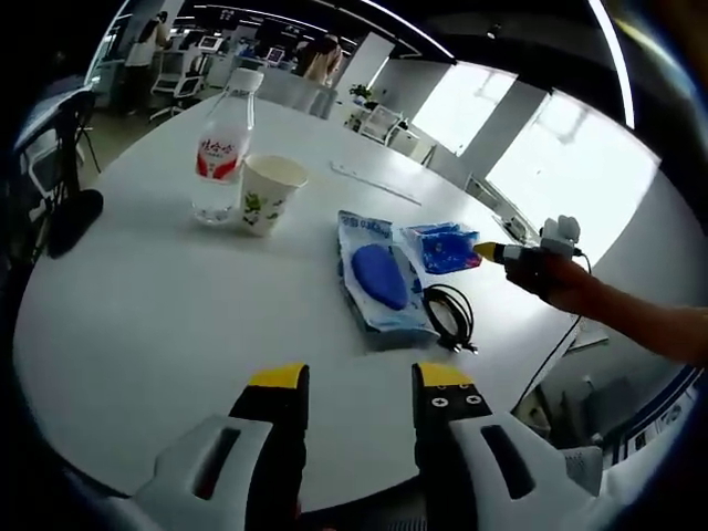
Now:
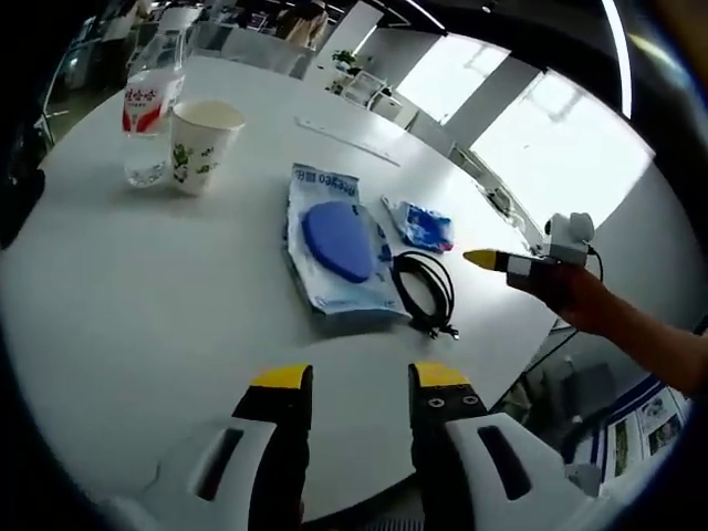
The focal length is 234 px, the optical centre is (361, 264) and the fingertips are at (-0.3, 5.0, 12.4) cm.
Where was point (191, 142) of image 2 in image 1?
[264, 193]
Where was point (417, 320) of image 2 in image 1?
[444, 338]
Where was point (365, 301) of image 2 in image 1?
[404, 323]
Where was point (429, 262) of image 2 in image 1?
[452, 292]
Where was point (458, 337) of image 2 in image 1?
[477, 353]
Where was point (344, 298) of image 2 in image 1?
[389, 321]
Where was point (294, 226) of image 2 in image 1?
[347, 265]
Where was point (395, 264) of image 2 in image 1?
[425, 295]
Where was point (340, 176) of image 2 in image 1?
[377, 221]
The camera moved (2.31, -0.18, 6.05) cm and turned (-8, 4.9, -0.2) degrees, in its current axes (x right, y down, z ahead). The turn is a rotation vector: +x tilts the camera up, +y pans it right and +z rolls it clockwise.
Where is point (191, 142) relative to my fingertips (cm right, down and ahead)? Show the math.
Same point in image 1: (264, 193)
Lens distortion: too large to triangulate
Depth: about 13.1 cm
Right of the camera: about -13.5 cm
Down from the camera: about -9.7 cm
From the fingertips = (right, down, depth) - fingertips = (-13.5, -9.7, 13.1) - (-0.3, 5.0, 12.4) = (-13.2, -14.7, 0.7) cm
If I closed now, would that point be between the fingertips? no
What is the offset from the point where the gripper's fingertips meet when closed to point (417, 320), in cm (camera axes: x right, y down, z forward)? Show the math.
Same point in image 1: (444, 338)
Lens distortion: too large to triangulate
Depth: about 24.0 cm
Right of the camera: about 6.0 cm
Down from the camera: about 6.0 cm
From the fingertips = (right, down, depth) - fingertips = (6.0, 6.0, 24.0) - (-0.3, 5.0, 12.4) = (6.3, 1.0, 11.6) cm
If I closed now, would that point be between the fingertips? no
